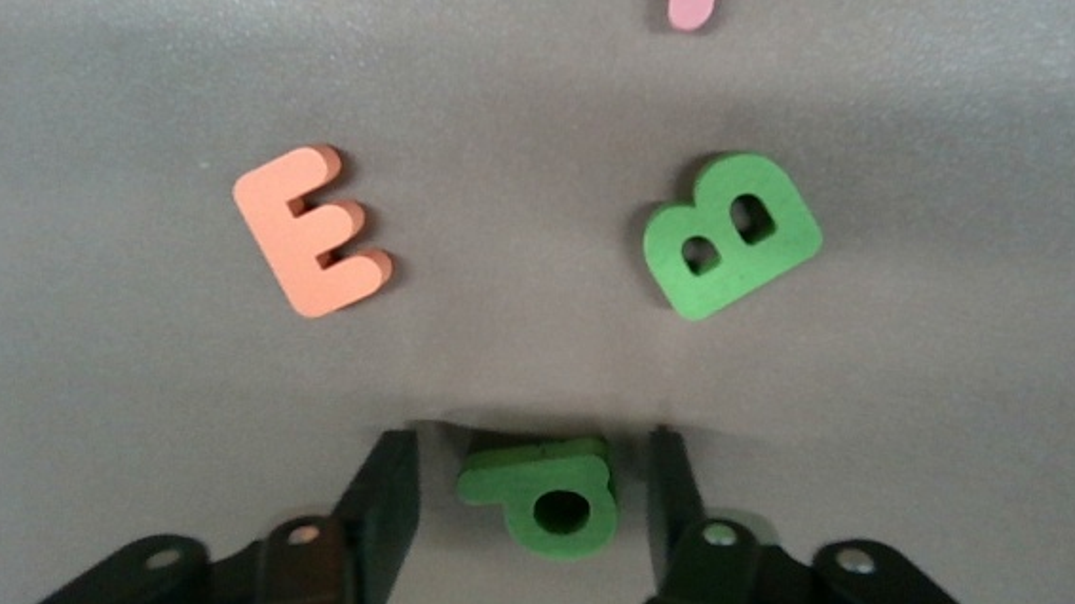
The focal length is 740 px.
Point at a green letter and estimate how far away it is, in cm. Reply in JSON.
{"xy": [783, 238], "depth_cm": 13.8}
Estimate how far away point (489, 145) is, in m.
0.146
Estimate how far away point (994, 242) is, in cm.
14.4
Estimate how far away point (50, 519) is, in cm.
17.0
